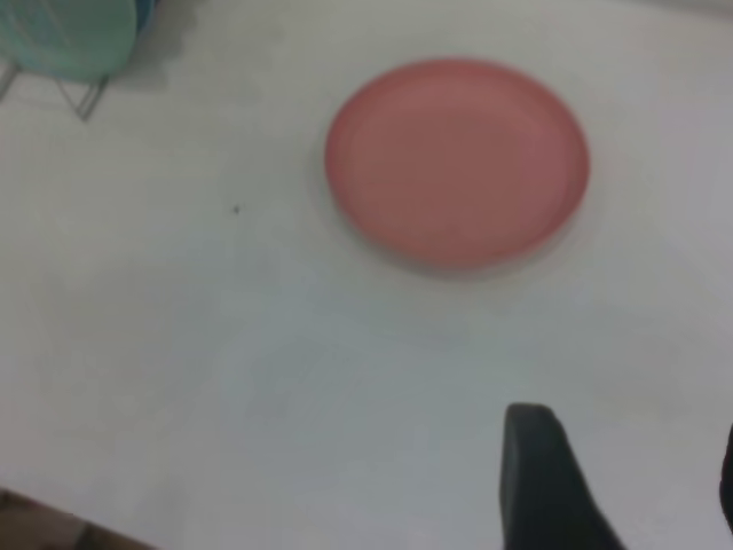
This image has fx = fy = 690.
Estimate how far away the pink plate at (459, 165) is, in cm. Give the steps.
Physical span ≈ 19.7 cm
Edge pixels: (326, 163), (589, 163)
Apparent span = 589 - 326 = 263 px
Distance = focal length × physical span / apparent span = 690 × 19.7 / 263 = 51.7 cm
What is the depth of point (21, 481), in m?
0.44
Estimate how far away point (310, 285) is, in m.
0.50
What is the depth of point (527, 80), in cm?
56.4
